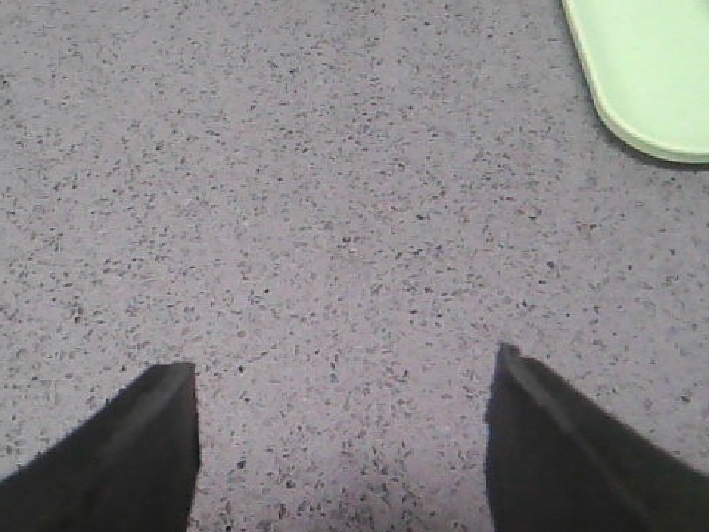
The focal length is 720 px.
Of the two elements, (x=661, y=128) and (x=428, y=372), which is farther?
(x=661, y=128)

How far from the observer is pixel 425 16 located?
355 mm

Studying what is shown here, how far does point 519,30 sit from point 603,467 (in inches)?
12.00

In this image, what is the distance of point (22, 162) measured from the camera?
302mm

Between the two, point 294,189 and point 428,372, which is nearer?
point 428,372

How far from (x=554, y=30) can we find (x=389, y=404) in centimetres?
20.9

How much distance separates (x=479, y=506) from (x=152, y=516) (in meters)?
0.152

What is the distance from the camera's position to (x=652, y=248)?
28.2 cm

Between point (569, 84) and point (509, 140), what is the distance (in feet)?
0.152

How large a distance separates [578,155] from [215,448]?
0.189 meters

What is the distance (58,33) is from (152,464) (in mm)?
309

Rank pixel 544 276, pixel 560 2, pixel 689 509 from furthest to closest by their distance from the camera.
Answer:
pixel 560 2 > pixel 544 276 > pixel 689 509

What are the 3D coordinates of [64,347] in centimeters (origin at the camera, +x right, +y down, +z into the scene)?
(-10.3, 2.9, 25.6)

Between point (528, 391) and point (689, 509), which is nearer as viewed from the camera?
point (689, 509)

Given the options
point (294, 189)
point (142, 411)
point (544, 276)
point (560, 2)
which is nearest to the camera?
point (142, 411)

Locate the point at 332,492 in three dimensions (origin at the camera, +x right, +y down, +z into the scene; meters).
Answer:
(-0.007, 0.071, 0.230)

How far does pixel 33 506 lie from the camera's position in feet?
0.242

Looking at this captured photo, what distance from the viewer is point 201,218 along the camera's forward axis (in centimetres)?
28.6

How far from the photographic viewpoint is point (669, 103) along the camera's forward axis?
0.320 metres

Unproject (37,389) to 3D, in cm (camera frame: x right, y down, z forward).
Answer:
(-10.8, 4.2, 24.8)

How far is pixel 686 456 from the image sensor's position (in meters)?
0.239

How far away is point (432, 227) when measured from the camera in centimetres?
28.5

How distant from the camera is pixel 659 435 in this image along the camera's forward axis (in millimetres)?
242
